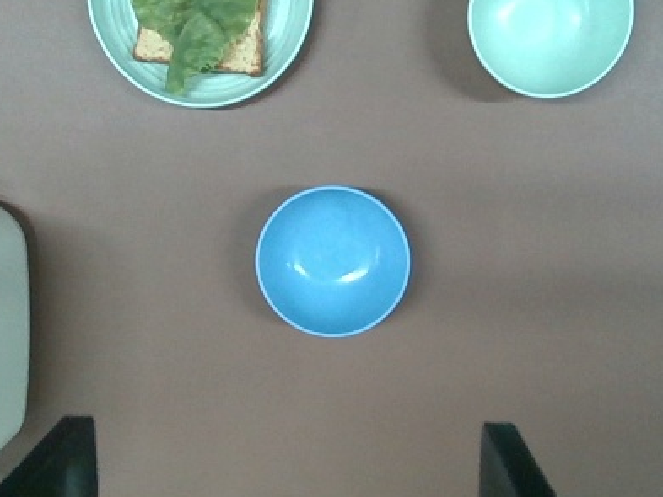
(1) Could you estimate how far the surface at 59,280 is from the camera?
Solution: 640 millimeters
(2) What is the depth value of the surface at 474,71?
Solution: 587 millimeters
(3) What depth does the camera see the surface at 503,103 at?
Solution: 592 millimeters
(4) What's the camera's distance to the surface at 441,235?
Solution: 621 millimeters
